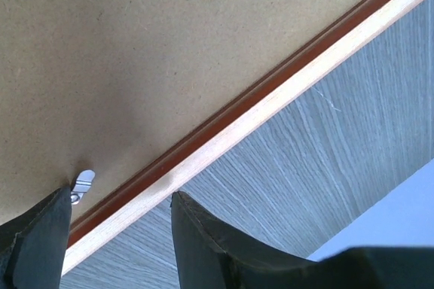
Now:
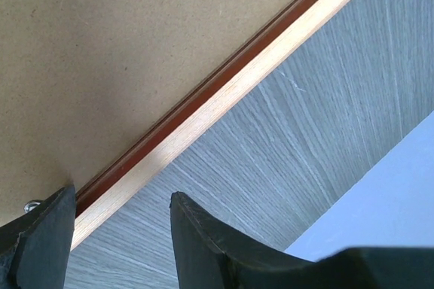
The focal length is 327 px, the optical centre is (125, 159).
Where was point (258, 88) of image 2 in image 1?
[297, 106]
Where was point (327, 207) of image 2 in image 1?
[348, 221]
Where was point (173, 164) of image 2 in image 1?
[210, 173]
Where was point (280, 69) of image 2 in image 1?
[319, 89]
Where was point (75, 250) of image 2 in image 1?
[111, 247]
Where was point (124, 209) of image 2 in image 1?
[160, 212]
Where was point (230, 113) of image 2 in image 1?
[267, 128]
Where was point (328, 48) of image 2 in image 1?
[367, 71]
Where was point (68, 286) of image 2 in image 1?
[100, 280]
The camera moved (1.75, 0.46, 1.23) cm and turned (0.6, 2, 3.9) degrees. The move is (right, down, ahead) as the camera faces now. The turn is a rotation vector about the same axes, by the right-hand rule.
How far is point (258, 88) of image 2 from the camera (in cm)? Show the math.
Match in image 1: (297, 106)
Lens distortion: small
Without the rotation = (297, 106) rotated by (-0.6, -2, -3.9) degrees = (279, 99)
Shift in x = 279 - 258 = 21 px
Pixels from centre = 279 - 125 = 154 px
Depth = (focal length × move right - pixels from centre × move ahead) / shift = (327 × 1.75 - 154 × 1.23) / 21 = (572.25 - 189.42) / 21 = 382.83 / 21 = 18.2 cm
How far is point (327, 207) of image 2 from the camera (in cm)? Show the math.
Match in image 1: (348, 221)
Lens distortion: small
Without the rotation = (348, 221) rotated by (-0.6, -2, -3.9) degrees = (336, 208)
Shift in x = 336 - 327 = 9 px, too small to triangulate
Estimated depth ≈ 31.7 cm
